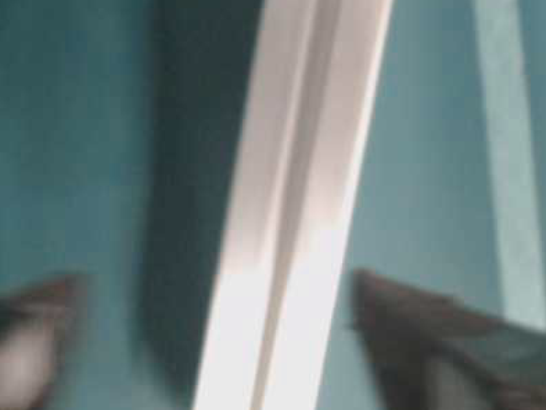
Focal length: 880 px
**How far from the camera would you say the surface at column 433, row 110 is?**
26.8 centimeters.

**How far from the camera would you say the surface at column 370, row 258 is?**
27.3 centimeters.

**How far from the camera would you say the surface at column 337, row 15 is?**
20.9 centimeters.

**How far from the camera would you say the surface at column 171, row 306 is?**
27.9 centimeters.

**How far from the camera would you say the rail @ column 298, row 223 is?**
21.5 centimeters.

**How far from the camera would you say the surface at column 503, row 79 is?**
26.6 centimeters.

